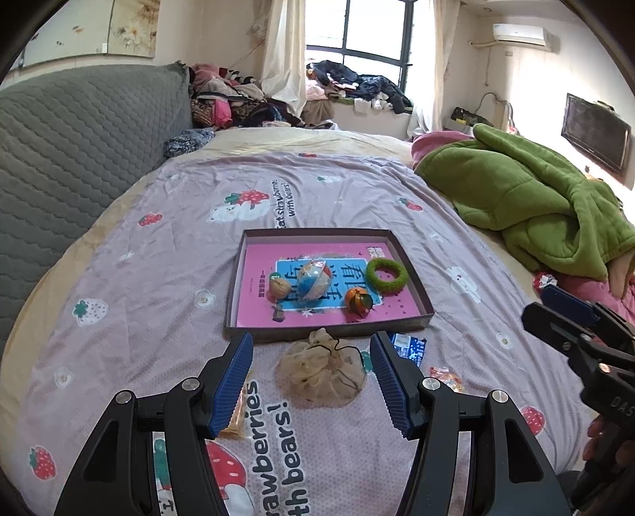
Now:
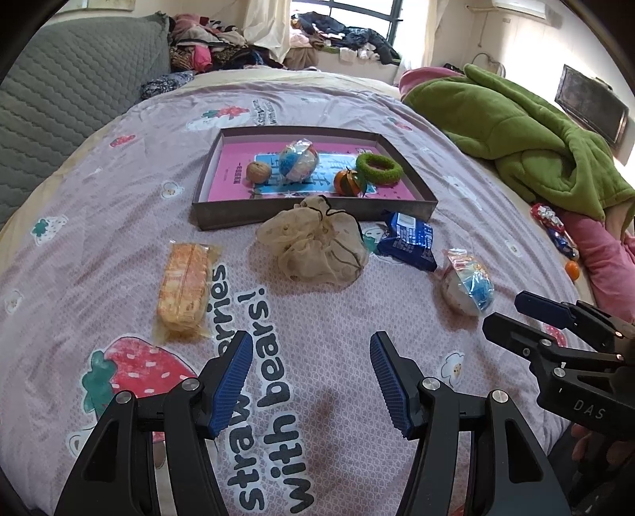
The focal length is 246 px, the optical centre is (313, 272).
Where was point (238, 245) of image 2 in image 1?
[265, 365]
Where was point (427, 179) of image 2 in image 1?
[432, 277]
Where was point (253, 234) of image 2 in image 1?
[277, 354]
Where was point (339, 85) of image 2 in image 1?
[354, 151]
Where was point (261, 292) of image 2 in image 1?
[284, 405]
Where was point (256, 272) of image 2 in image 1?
[280, 389]
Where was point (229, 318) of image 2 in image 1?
[261, 423]
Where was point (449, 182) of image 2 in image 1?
[452, 276]
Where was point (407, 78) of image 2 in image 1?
[419, 144]
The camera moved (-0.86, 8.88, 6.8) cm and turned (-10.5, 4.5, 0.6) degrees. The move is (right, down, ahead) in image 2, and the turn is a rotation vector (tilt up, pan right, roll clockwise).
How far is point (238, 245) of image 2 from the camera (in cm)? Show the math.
In image 1: (265, 365)
Lens distortion: too large to triangulate
Depth by eye: about 23.4 cm
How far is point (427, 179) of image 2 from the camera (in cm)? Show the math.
In image 1: (432, 277)
Lens distortion: too large to triangulate
Depth by eye: about 37.8 cm
